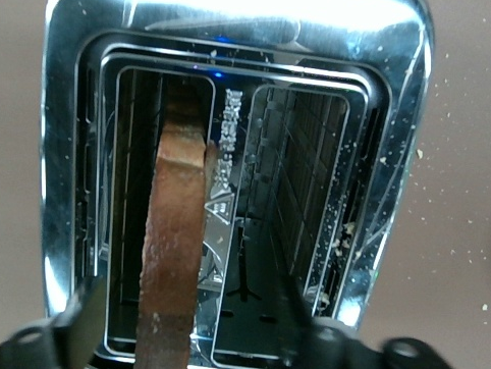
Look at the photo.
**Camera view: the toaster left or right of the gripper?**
right

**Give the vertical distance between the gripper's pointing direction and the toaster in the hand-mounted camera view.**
4.1 in up

